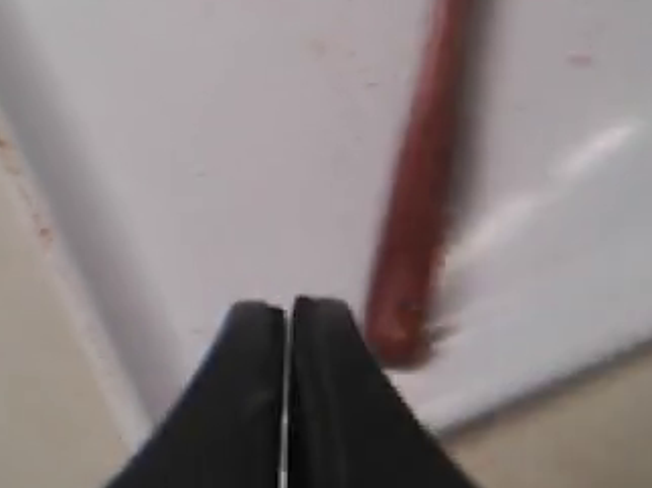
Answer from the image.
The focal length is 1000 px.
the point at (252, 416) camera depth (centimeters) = 9.1
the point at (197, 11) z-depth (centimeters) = 22.8
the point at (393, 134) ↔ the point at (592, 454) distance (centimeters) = 8.7
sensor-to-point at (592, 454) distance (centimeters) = 24.3
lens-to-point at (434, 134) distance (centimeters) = 22.5
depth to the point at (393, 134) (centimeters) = 23.0
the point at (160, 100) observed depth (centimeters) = 23.4
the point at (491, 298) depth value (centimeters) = 23.7
